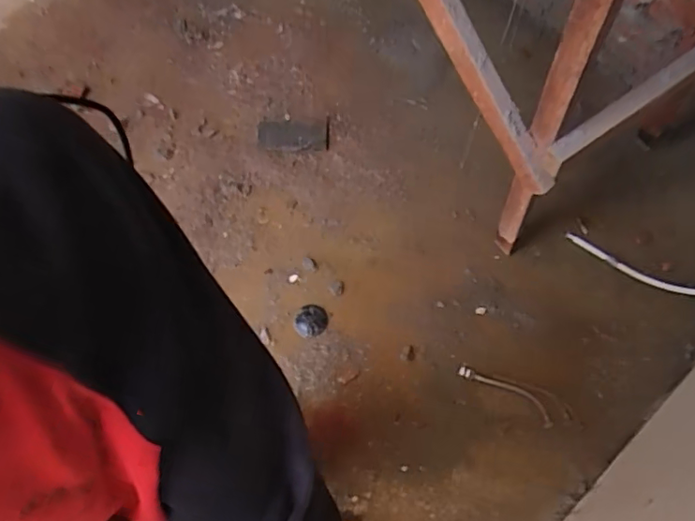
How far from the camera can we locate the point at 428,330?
135.3 cm

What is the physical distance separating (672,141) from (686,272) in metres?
0.412

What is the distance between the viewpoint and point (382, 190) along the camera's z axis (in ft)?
4.779

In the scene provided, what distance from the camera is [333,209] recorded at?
146.0 centimetres

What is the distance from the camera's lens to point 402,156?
5.395 feet

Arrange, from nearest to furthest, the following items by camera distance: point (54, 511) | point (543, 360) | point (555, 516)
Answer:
point (54, 511) < point (555, 516) < point (543, 360)

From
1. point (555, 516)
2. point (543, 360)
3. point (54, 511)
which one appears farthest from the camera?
point (543, 360)

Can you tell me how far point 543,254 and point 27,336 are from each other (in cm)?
139.0

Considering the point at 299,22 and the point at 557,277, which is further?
the point at 299,22

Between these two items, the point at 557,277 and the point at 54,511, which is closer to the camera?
the point at 54,511

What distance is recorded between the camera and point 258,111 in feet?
5.062

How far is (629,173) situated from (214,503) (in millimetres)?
1552

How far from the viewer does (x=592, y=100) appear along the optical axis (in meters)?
1.425

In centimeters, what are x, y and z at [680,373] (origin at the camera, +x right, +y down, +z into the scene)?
(79.1, 26.8, 131.9)

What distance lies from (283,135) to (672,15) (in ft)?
3.374

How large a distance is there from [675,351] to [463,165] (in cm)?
71.7

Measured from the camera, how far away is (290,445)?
1.038ft

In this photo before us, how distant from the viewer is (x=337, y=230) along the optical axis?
4.720 feet

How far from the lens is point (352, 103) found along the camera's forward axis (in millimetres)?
1647

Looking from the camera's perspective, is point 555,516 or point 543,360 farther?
point 543,360

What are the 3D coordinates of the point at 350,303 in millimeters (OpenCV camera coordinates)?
(8, 106, 1380)

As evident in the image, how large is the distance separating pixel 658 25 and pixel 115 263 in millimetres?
1625

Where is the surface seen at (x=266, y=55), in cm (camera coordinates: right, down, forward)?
(-22.9, -58.0, 157.2)
